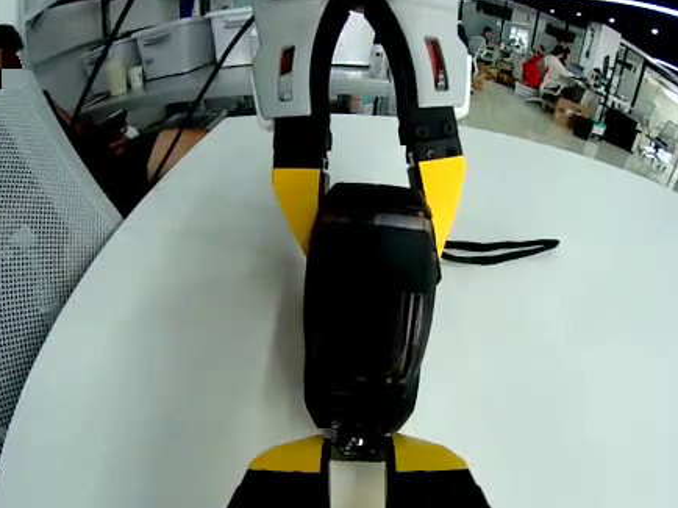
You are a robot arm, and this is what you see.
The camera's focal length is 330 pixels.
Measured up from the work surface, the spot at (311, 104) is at 10.8 centimetres.
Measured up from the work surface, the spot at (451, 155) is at 9.3 centimetres.
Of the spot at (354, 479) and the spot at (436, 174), the spot at (354, 479) is lower.
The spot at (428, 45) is 13.7 centimetres above the work surface.
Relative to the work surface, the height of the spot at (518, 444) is 0.0 centimetres.
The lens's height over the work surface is 14.6 centimetres.
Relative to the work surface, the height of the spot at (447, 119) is 10.7 centimetres.
